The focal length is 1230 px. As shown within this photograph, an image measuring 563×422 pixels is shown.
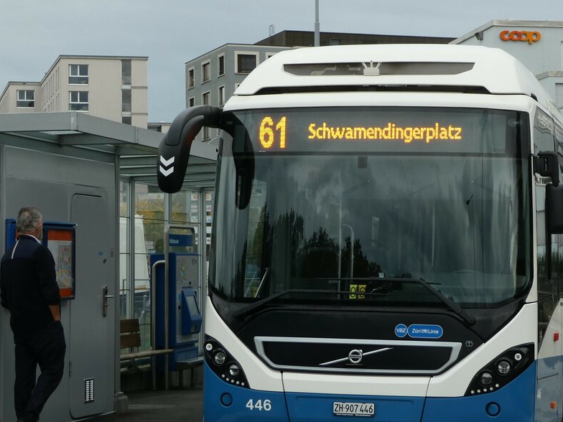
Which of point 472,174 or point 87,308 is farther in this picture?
point 87,308

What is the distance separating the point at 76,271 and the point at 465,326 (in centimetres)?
440

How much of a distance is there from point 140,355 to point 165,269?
1.29m

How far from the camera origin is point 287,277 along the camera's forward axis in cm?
889

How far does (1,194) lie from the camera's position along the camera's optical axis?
10384 mm

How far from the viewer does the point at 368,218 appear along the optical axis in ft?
29.0

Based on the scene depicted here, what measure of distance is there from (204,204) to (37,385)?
7.31 meters

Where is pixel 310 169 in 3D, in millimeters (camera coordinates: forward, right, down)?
(9025, 213, -308)

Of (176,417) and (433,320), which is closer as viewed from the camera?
(433,320)

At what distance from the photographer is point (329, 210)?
8901 mm

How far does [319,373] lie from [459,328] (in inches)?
41.5

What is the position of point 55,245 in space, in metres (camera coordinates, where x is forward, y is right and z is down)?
(11.06, -2.01, 0.31)

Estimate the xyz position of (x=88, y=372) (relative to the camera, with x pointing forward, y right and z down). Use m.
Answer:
(11.78, -1.83, 1.53)

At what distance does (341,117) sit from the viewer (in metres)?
9.08

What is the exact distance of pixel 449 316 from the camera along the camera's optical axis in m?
8.52

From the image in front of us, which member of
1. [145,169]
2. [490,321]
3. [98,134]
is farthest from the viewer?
[145,169]

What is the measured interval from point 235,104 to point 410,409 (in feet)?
8.66

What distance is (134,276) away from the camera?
14868 millimetres

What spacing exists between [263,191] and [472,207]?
1.52 m

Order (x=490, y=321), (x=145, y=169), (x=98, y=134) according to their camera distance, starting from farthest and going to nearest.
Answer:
(x=145, y=169) > (x=98, y=134) > (x=490, y=321)

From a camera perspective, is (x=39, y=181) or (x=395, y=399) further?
(x=39, y=181)

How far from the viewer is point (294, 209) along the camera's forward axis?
8962 millimetres

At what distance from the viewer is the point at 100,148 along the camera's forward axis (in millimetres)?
11996
